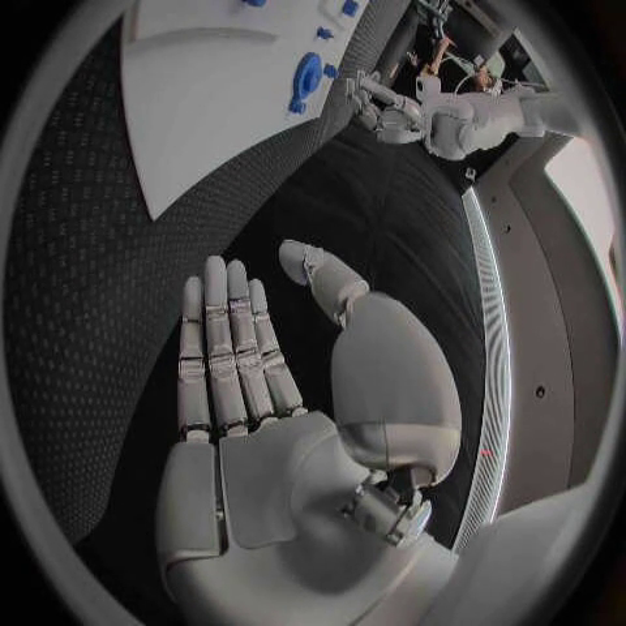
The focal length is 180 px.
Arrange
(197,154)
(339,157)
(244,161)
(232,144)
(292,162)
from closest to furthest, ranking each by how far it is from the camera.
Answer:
(197,154)
(232,144)
(244,161)
(292,162)
(339,157)

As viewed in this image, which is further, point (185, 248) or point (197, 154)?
point (185, 248)

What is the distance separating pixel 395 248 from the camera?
1.025 metres

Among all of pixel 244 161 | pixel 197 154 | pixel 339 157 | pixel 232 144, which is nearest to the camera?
pixel 197 154

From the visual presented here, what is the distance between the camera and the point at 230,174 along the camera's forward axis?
181mm

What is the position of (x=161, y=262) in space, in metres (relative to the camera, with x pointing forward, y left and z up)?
(0.142, 0.151, 0.042)

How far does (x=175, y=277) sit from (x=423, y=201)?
1808mm

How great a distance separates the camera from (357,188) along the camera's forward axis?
1.134m

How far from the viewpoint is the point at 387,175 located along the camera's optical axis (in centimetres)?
127.6

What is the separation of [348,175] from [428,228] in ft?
2.355

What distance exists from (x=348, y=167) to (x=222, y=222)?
4.418 feet

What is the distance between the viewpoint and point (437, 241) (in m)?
1.120

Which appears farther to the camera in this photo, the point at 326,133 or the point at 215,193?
the point at 326,133

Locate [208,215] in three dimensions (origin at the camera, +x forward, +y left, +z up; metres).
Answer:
(0.186, 0.123, 0.096)

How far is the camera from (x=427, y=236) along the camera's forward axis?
113.4cm

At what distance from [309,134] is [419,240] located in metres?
1.113

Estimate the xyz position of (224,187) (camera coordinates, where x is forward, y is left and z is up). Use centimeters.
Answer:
(18.7, 10.4, 12.7)

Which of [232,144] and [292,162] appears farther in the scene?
[292,162]

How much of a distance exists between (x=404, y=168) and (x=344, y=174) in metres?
0.797

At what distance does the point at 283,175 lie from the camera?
1.167 ft

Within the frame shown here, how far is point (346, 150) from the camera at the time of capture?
50.20 inches

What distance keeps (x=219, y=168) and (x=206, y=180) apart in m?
0.021

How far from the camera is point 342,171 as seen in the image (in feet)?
3.812
